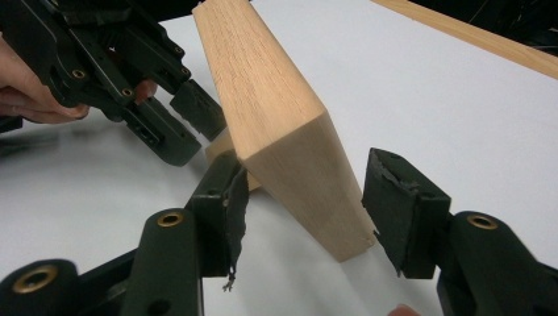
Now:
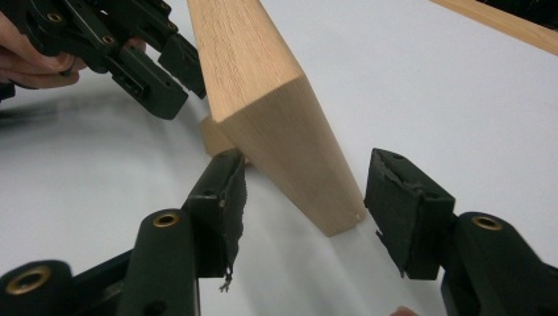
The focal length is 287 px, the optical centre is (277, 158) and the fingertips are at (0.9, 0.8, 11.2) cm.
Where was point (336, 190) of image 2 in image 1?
[351, 217]
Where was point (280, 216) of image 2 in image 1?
[290, 241]
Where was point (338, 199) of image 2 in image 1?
[352, 226]
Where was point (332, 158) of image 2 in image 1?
[349, 186]
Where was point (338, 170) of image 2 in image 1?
[354, 198]
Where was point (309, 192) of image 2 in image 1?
[323, 219]
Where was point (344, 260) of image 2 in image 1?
[355, 286]
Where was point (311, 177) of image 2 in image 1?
[329, 206]
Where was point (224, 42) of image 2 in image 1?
[242, 76]
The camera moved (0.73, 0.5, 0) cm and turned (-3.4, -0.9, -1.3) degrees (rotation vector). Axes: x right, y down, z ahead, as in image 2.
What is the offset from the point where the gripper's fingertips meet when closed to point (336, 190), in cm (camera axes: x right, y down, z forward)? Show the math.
Match in image 1: (351, 217)
Lens distortion: small
Corrected for the turn = (351, 217) rotated by (3.4, 0.9, 1.3) degrees = (354, 201)
Parallax in x = 354 - 336 = 18 px
Pixels from centre = 354 - 277 = 77 px
Depth = (focal length * move right - pixels from centre * move ahead) / parallax = (287 * 0.73 - 77 * 0) / 18 = (209.51 - 0) / 18 = 209.51 / 18 = 11.6 cm
Right of the camera = (x - centre x) * depth / focal length = (336 - 277) * 11.6 / 287 = 2.4 cm
Down from the camera = (y - centre y) * depth / focal length = (190 - 158) * 11.6 / 287 = 1.3 cm
From the fingertips = (right, down, depth) - fingertips = (2.4, 1.3, 11.6) - (0.9, 0.8, 11.2) = (1.5, 0.5, 0.4) cm
Would the fingertips close on that exact spot? yes
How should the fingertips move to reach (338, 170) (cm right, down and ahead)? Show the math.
Match in image 1: (354, 198)
Lens distortion: small
Corrected for the turn = (354, 198) rotated by (3.4, 0.9, 1.3) degrees = (358, 183)
Parallax in x = 358 - 338 = 20 px
Pixels from centre = 358 - 277 = 81 px
Depth = (focal length * move right - pixels from centre * move ahead) / parallax = (287 * 0.73 - 81 * 0) / 20 = (209.51 - 0) / 20 = 209.51 / 20 = 10.5 cm
Right of the camera = (x - centre x) * depth / focal length = (338 - 277) * 10.5 / 287 = 2.2 cm
Down from the camera = (y - centre y) * depth / focal length = (170 - 158) * 10.5 / 287 = 0.4 cm
From the fingertips = (right, down, depth) - fingertips = (2.2, 0.4, 10.5) - (0.9, 0.8, 11.2) = (1.3, -0.4, -0.7) cm
Would the fingertips close on that exact spot? yes
